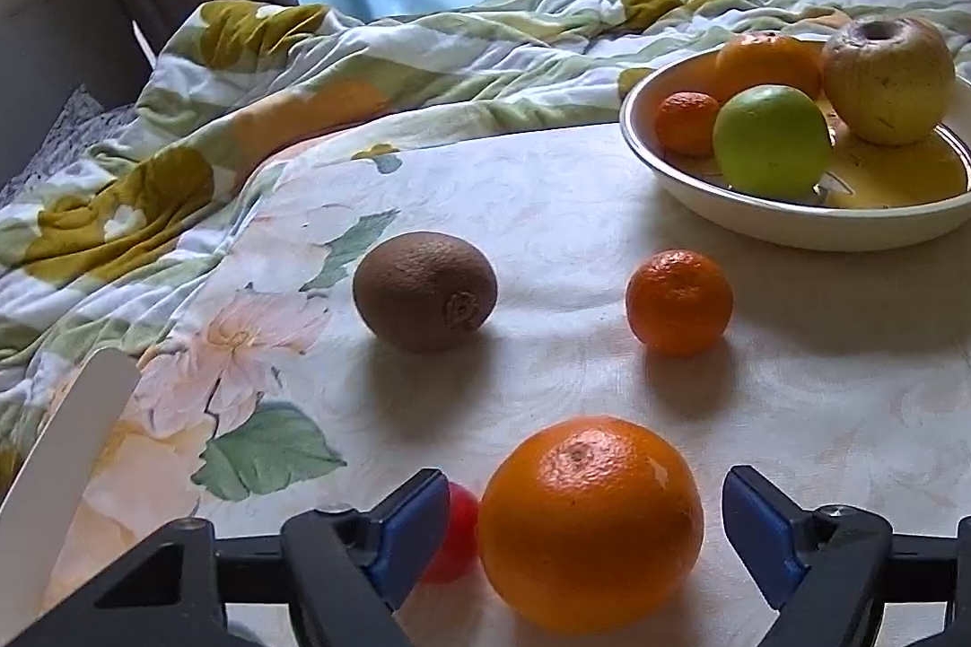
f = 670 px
- Ignore everything else; how wide is the big orange at (x=589, y=523)? Measure in centimeters. Reply in plain English.
- Looks like 5.2 centimeters.
- The green apple at (x=768, y=134) and the big orange at (x=589, y=523): which is further from the camera? Reply in plain English.
- The green apple is further.
